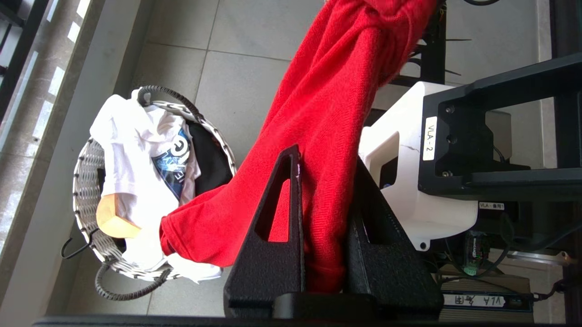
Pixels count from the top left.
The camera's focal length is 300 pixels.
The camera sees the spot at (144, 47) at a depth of 107.5 cm.
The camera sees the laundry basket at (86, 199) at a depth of 64.3 cm.
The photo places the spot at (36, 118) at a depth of 72.7 cm.
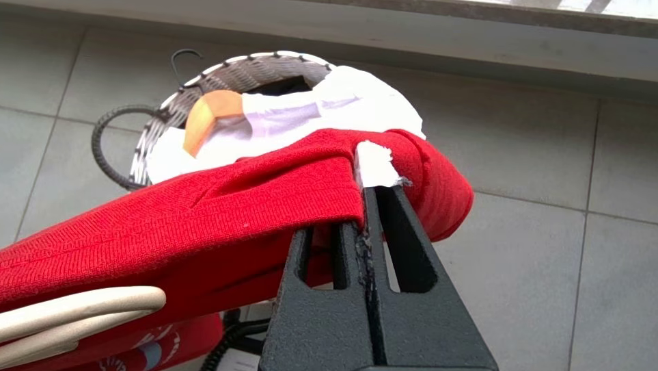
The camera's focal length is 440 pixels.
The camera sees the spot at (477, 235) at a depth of 87.6 cm.
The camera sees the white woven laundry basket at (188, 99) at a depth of 67.3 cm.
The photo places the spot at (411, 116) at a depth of 60.9 cm.
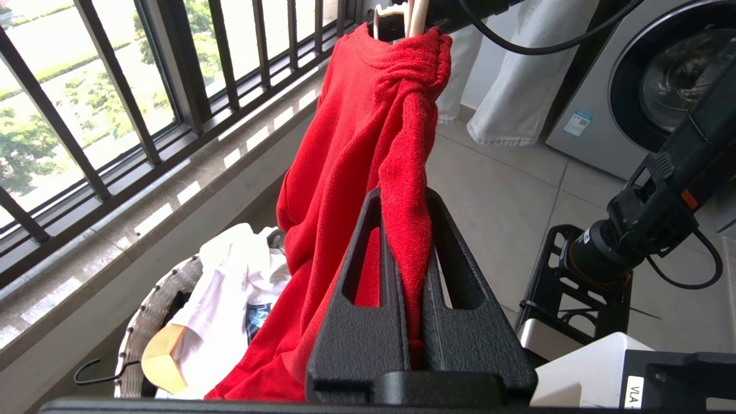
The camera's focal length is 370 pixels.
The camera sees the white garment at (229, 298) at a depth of 66.8 cm.
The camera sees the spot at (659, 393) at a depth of 26.7 cm.
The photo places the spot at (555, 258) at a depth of 64.9 cm.
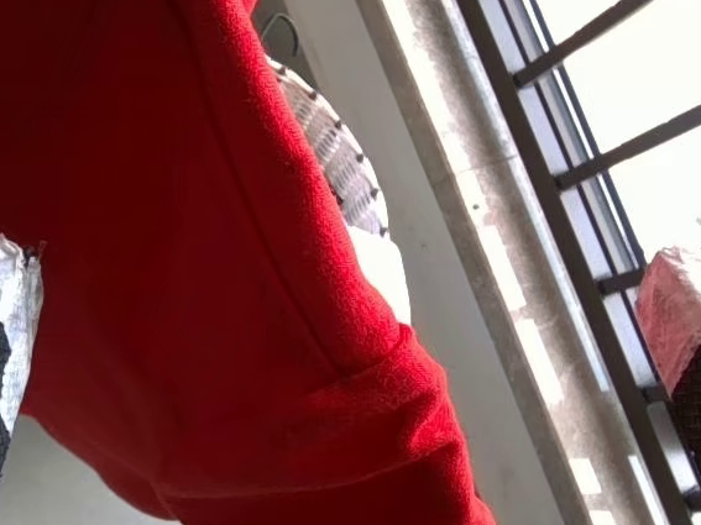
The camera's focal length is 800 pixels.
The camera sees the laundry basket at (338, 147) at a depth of 82.6 cm.
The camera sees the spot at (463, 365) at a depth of 102.7 cm.
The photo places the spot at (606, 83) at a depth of 91.0 cm.
